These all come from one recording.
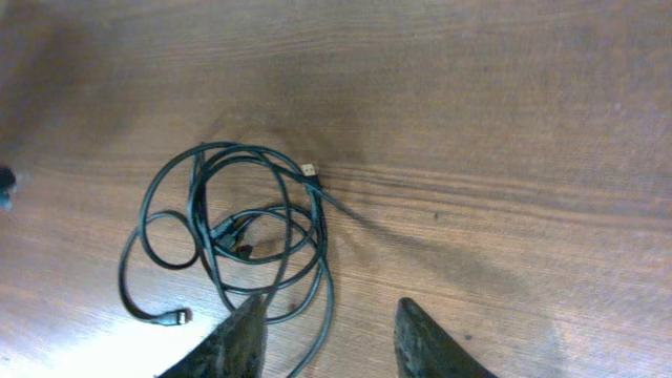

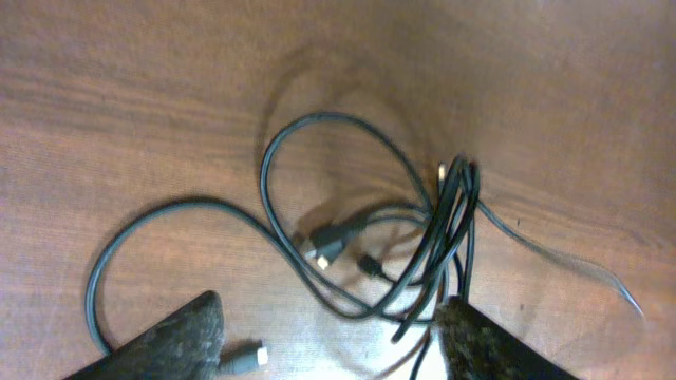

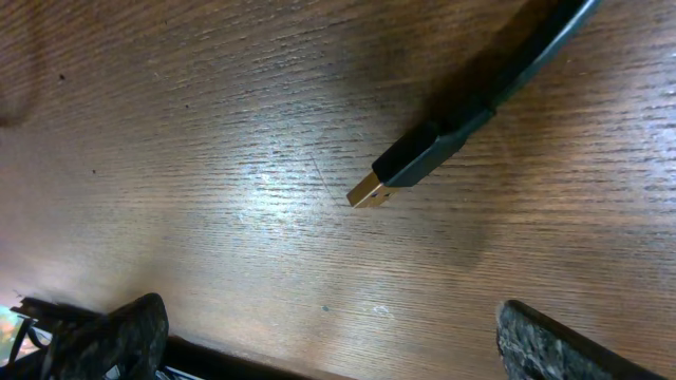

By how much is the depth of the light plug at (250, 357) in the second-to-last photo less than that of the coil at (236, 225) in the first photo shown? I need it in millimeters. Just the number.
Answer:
112
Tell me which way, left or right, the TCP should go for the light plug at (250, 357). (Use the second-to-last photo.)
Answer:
left
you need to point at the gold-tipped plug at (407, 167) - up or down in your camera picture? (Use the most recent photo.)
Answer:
up
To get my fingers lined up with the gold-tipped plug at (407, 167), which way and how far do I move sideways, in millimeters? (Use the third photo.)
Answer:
17 right
